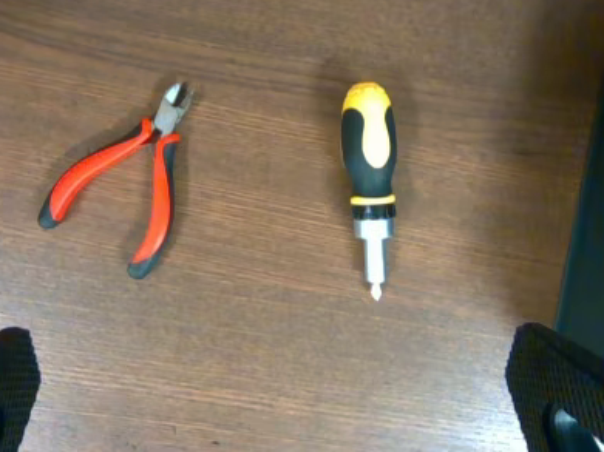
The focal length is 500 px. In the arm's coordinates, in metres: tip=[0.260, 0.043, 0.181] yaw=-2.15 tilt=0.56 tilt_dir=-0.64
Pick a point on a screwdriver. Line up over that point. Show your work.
Screwdriver: pixel (369, 150)
Spot straight below the gripper: (259, 268)
Offset right in the image ≈ 0.057 m
Offset up in the image ≈ 0.065 m
Image right, in the arm's axes = (cos(yaw), sin(yaw)) = (cos(-2.15), sin(-2.15)) = (-0.547, -0.837)
Image up, in the arm's axes = (-sin(yaw), cos(yaw)) = (0.837, -0.547)
Move = offset right × image right + offset up × image up = 0.057 × (-0.547, -0.837) + 0.065 × (0.837, -0.547) = (0.023, -0.083) m
Target = tip + move = (0.260, 0.043) + (0.023, -0.083) = (0.283, -0.040) m
Length of the move = √(0.023² + (-0.083)²) = 0.086 m
Lined up before the move (within 0.02 m)? 0.086 ≥ 0.02, so no
